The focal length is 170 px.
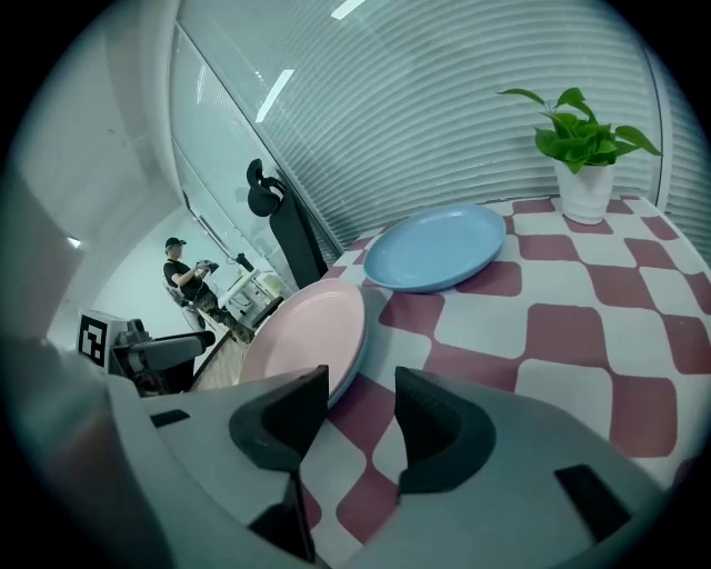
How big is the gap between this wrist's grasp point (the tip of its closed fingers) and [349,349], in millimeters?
111

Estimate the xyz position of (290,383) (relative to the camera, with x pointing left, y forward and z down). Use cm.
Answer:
(3.2, 7.1, 4.8)

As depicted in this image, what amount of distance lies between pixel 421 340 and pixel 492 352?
0.249ft

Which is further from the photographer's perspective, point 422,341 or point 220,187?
point 220,187

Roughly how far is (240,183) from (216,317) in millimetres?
1618

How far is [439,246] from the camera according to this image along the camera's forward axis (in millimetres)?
286

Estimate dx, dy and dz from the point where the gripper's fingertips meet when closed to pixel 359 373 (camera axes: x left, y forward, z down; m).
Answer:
(-0.010, 0.081, 0.055)

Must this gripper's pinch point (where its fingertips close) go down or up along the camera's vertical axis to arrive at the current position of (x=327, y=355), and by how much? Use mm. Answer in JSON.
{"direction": "down", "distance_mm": 46}

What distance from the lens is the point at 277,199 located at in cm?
49.5

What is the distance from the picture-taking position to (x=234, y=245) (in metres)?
1.73

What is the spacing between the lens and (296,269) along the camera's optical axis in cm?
79.9

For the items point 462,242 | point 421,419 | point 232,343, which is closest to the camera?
point 421,419

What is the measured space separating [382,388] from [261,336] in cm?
25.7

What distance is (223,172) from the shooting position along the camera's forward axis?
2.586ft

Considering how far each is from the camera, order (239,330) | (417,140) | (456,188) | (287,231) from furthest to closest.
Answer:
(239,330) > (287,231) > (456,188) > (417,140)

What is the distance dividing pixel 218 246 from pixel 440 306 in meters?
3.76

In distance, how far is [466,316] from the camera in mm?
170

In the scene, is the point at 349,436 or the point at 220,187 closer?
the point at 349,436

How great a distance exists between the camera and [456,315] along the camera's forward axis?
7.00 inches

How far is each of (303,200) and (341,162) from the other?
260 millimetres

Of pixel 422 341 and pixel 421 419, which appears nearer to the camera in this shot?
pixel 421 419

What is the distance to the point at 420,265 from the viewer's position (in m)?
0.28

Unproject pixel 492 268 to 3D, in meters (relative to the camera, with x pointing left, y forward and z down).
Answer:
(-0.185, 0.191, -0.022)

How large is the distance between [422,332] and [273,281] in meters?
1.08

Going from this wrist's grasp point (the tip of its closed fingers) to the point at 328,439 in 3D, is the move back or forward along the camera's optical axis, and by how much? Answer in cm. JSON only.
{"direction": "forward", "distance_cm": 3.2}

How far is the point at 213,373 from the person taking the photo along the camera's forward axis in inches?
79.36

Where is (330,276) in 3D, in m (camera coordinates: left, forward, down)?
(0.072, 0.450, -0.023)
